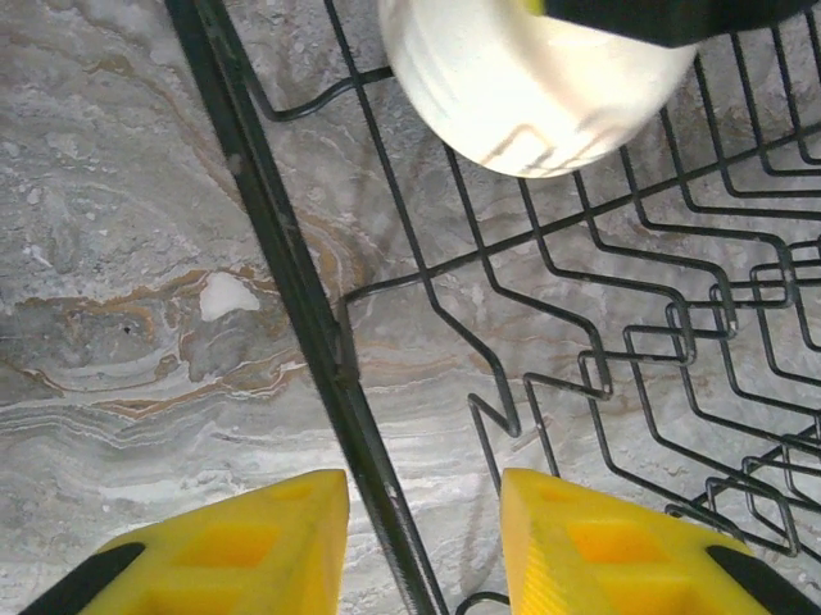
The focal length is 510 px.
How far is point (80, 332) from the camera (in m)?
0.180
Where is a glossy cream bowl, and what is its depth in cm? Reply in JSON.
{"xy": [531, 95], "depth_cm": 14.6}
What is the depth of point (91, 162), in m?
0.178
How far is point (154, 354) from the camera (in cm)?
18.7
